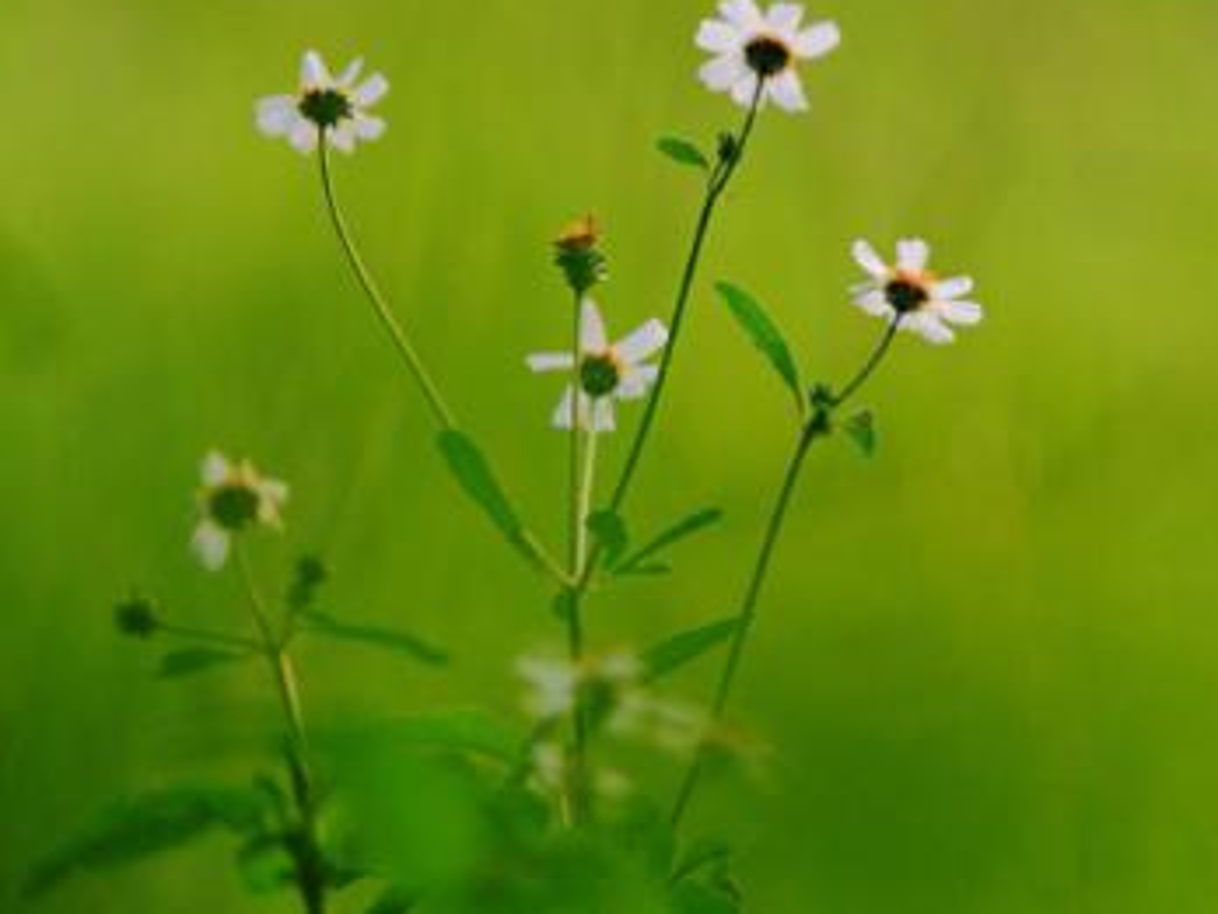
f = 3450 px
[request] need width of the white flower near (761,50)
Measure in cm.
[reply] approx. 2.5 cm
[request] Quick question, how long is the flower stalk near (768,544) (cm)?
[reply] approx. 9.7 cm
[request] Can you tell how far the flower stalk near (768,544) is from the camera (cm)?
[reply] approx. 59.7 cm
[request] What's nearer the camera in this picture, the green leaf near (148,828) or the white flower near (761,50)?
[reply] the green leaf
